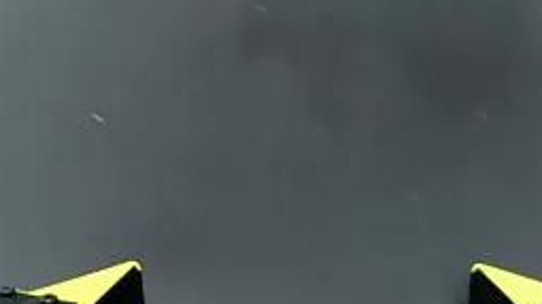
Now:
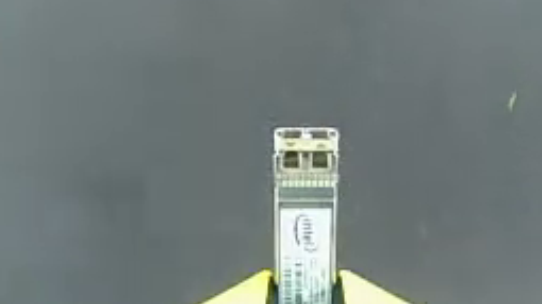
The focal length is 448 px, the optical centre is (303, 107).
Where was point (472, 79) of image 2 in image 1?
out of view
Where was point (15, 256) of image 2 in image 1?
out of view
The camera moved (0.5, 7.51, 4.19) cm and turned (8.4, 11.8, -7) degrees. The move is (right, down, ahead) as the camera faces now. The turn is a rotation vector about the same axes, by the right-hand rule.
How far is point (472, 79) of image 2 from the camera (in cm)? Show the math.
Match in image 1: out of view, so can't triangulate
Depth ≈ 17.3 cm
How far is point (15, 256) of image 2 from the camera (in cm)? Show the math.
Match in image 1: out of view, so can't triangulate
Depth ≈ 16.3 cm
